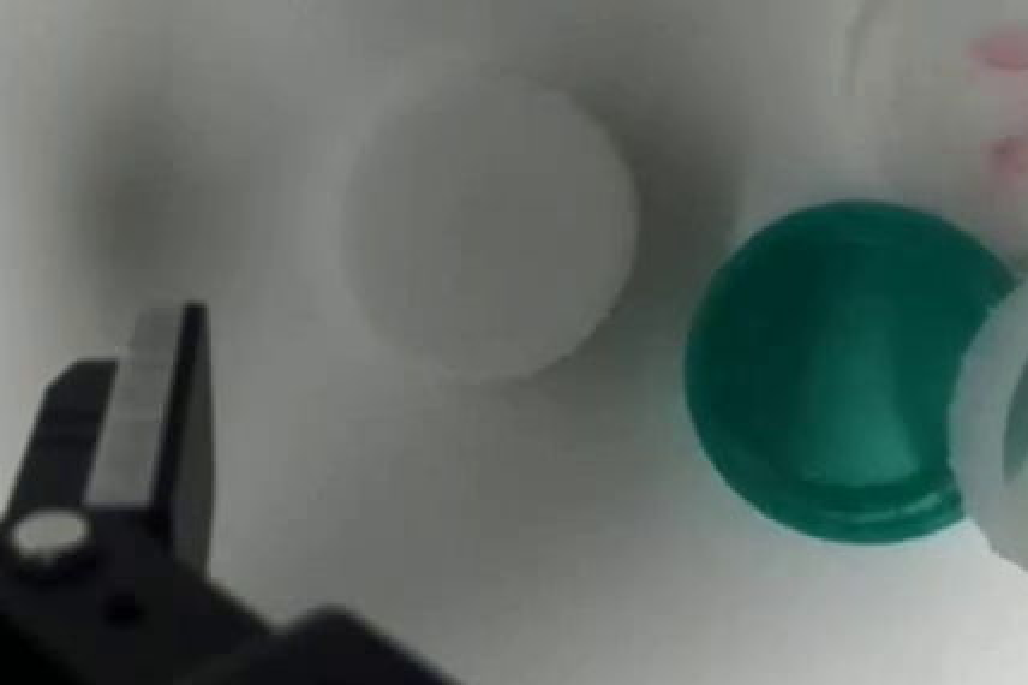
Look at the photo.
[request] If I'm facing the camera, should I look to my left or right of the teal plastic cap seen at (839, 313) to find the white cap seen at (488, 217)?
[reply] right
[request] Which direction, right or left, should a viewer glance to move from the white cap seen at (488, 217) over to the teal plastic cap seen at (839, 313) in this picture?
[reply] right
